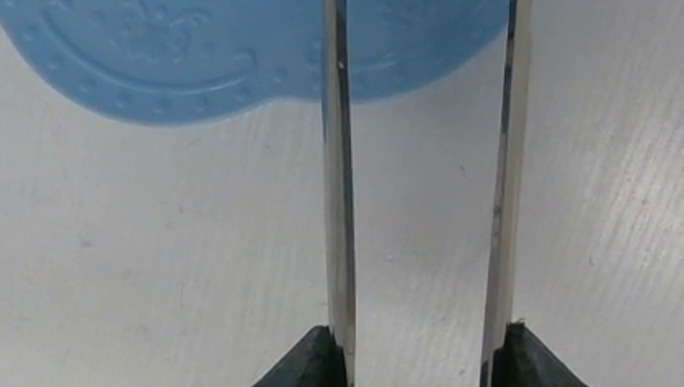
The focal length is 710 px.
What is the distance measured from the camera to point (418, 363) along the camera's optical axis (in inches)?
9.68

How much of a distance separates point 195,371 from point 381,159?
0.110m

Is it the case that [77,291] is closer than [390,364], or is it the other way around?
[390,364]

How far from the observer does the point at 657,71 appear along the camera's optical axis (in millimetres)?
207

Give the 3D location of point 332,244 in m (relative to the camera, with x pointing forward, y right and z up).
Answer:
(0.245, -0.003, -0.018)

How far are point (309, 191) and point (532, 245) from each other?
7.7 cm

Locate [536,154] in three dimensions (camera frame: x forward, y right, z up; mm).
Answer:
(221, 62, 12)

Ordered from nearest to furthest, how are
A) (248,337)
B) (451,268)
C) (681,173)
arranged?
(681,173), (451,268), (248,337)

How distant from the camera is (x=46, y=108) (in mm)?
262

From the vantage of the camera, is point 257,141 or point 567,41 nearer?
point 567,41

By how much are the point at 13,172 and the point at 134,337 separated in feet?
0.240

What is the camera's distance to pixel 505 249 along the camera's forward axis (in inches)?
9.05

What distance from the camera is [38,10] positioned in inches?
9.52

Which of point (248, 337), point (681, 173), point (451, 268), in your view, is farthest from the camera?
point (248, 337)

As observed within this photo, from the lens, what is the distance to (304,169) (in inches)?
9.52

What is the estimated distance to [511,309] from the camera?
233 millimetres

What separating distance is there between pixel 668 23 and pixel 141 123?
165mm

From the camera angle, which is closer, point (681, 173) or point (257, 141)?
point (681, 173)

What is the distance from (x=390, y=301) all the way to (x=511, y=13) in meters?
0.102

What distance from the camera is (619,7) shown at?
20.6cm

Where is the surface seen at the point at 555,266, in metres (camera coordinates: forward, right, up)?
(0.227, 0.071, -0.024)

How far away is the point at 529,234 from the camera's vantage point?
0.744 feet

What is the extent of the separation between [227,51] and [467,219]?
9.3 cm
